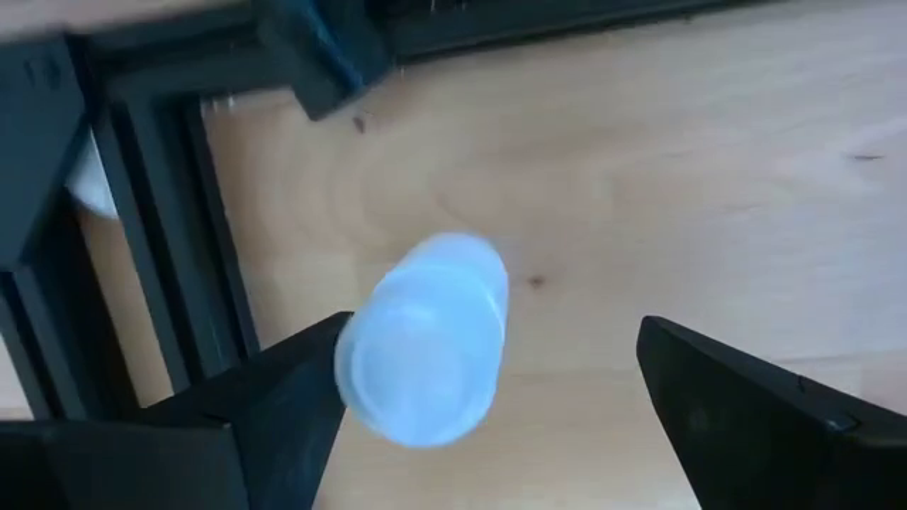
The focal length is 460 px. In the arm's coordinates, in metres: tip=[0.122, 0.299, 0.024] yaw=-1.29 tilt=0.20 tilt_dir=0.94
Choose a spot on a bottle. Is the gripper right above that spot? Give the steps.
Bottle: pixel (420, 344)
Spot straight below the gripper: (500, 339)
Offset right in the picture ~ -0.013 m
Offset up in the picture ~ 0.008 m
Picture right, in the arm's axes = (cos(yaw), sin(yaw)) = (cos(-1.29), sin(-1.29)) = (0.277, -0.961)
Picture up, in the arm's axes = (-sin(yaw), cos(yaw)) = (0.961, 0.277)
Move = offset right * picture right + offset up * picture up = -0.013 * (0.277, -0.961) + 0.008 * (0.961, 0.277) = (0.004, 0.015) m
Goal = tip + move = (0.122, 0.299) + (0.004, 0.015) = (0.126, 0.314) m
Length of the move = sqrt(0.004**2 + 0.015**2) = 0.016 m
Lined up (within 0.02 m)? 0.016 < 0.02, so yes
